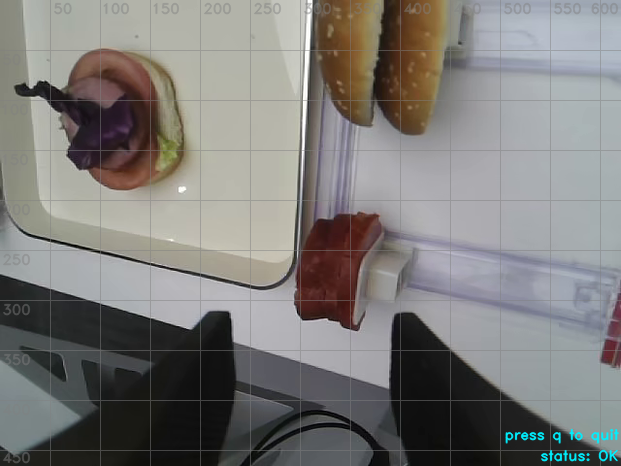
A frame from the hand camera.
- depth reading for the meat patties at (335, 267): 9.7 inches
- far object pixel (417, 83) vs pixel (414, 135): pixel (414, 135)
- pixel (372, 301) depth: 12.2 inches
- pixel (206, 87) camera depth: 12.4 inches
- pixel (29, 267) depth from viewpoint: 16.7 inches
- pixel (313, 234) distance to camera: 10.2 inches
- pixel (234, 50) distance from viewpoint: 11.9 inches
